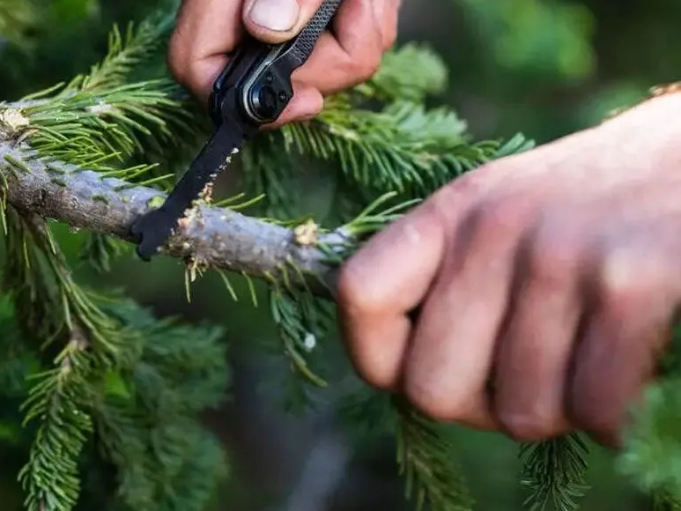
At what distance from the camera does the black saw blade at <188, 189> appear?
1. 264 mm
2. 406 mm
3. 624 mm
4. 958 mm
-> 2
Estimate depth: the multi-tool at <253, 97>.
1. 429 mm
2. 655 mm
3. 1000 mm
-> 1
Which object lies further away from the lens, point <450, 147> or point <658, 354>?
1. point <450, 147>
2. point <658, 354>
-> 1
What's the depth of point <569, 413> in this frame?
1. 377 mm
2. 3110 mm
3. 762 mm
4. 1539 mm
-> 1
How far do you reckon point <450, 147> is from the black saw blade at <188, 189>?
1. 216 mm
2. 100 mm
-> 2
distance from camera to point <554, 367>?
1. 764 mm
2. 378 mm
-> 2
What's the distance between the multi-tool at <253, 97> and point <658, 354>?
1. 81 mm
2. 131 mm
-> 2
